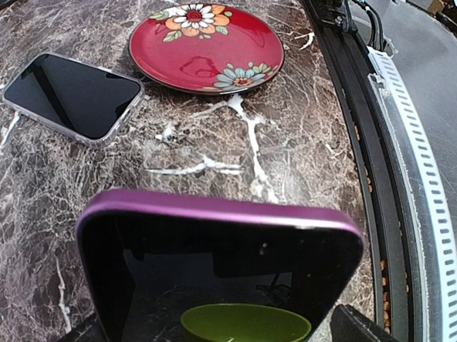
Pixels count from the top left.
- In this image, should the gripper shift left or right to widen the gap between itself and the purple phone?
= right
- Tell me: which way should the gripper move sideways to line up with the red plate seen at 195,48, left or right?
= left
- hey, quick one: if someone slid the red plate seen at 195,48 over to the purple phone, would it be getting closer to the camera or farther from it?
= closer
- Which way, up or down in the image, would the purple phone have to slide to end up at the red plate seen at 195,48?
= up
